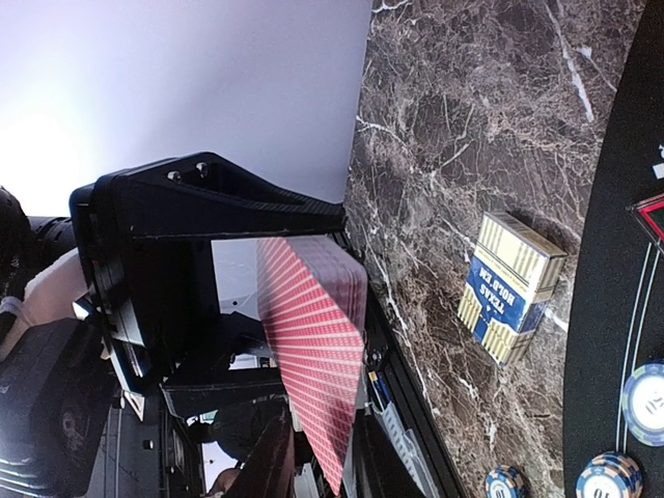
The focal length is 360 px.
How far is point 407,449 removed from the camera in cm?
39.4

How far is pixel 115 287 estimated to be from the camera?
118 mm

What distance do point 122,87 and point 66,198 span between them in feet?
0.764

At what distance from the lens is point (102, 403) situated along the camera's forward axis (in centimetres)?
9.5

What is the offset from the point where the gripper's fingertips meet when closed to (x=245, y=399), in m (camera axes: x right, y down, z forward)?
(-0.034, 0.013, 0.050)

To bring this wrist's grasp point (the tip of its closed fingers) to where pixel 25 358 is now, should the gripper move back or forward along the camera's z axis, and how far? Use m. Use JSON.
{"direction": "back", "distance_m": 0.024}

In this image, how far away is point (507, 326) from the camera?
212mm

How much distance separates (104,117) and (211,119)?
0.174 meters

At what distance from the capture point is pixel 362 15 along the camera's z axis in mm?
453

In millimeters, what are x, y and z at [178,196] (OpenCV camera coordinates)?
(-47, -17, 109)

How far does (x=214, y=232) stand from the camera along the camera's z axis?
0.371ft

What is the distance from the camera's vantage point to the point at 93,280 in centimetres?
12.1

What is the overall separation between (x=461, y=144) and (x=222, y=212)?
0.236 metres

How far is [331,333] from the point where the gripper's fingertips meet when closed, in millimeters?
33

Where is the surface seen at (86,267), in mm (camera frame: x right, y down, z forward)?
(-92, 7, 118)

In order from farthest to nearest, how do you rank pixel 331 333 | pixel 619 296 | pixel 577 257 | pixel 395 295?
pixel 395 295
pixel 577 257
pixel 619 296
pixel 331 333

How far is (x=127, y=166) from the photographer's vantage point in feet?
1.686

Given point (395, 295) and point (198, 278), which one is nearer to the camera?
point (198, 278)

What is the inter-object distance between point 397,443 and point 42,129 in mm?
713

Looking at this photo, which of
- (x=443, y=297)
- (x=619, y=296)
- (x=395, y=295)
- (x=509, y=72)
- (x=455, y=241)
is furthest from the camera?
(x=395, y=295)

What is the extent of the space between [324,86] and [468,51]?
12.09 inches

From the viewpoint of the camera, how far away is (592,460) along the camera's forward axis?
0.140 m

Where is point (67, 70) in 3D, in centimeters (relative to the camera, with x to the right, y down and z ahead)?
(-37.5, -26.5, 38.5)

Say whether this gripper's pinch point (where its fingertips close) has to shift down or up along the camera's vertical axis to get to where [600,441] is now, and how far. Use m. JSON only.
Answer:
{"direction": "down", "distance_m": 0.061}

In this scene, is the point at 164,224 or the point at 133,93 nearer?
the point at 164,224

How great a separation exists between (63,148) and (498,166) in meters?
0.605

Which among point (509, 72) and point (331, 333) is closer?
point (331, 333)
